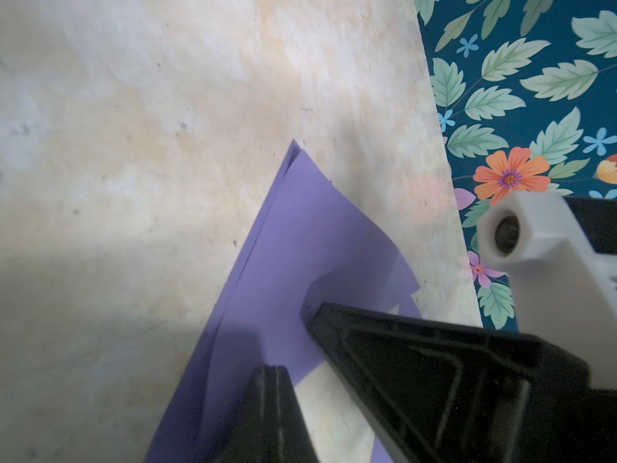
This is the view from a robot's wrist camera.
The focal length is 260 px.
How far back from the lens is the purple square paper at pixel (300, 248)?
I'd estimate 121 mm.
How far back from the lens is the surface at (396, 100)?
I'd estimate 269 mm.
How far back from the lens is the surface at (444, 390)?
I'd estimate 89 mm.
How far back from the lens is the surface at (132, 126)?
I'd estimate 72 mm.
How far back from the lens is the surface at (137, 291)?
I'd estimate 67 mm.
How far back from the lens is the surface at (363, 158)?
I'd estimate 191 mm.
